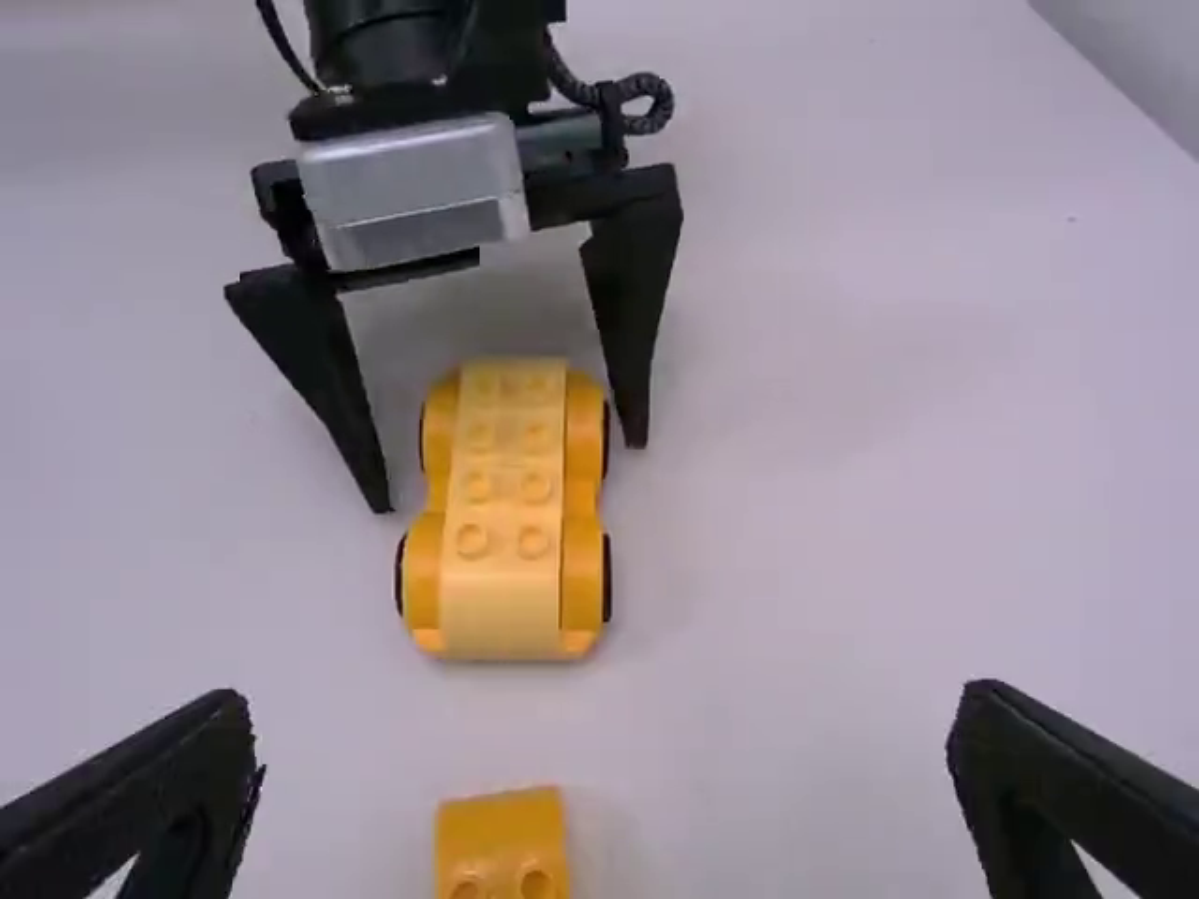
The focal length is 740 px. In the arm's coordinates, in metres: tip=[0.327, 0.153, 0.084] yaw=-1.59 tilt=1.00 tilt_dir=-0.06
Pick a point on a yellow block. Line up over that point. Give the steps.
Yellow block: pixel (501, 845)
Spot straight below the gripper: (579, 817)
Error right in the picture: about -0.019 m
Error up in the picture: about -0.007 m
Picture right, in the arm's axes = (cos(yaw), sin(yaw)) = (cos(-1.59), sin(-1.59)) = (-0.019, -1.000)
Picture up, in the arm's axes = (-sin(yaw), cos(yaw)) = (1.000, -0.019)
Move = error right * picture right + error up * picture up = -0.019 * (-0.019, -1.000) + (-0.007) * (1.000, -0.019) = (-0.007, 0.019) m
Goal = tip + move = (0.327, 0.153) + (-0.007, 0.019) = (0.320, 0.172) m
Length of the move = sqrt((-0.007)^2 + 0.019^2) = 0.02025 m
Already lined up (within 0.02 m)? 0.02025 >= 0.02, so no
